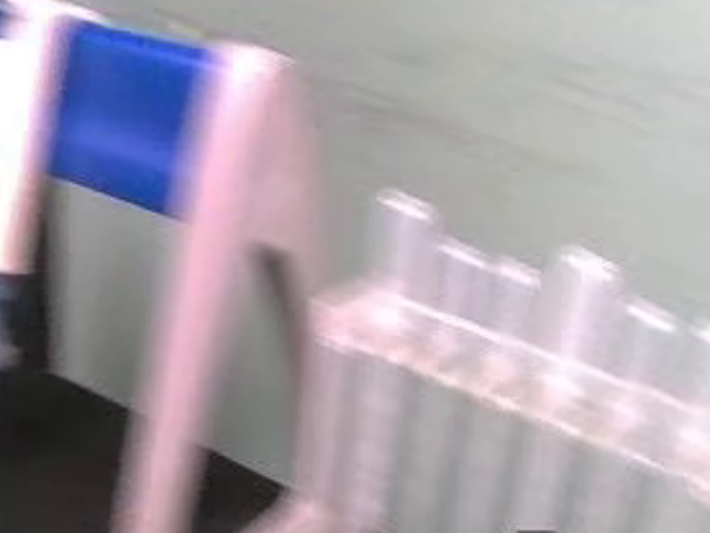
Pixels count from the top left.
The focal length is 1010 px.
(1) distance from camera to the point at (1, 55) (metres)?
Solution: 0.411 m from the camera.
(2) So how far away from us is the point at (162, 221) in this picture (metres)?
Solution: Estimated at 0.991 m.
(3) What is the distance between the point at (219, 416) and the point at (616, 244), measured point to point (metres)?
Solution: 0.462 m
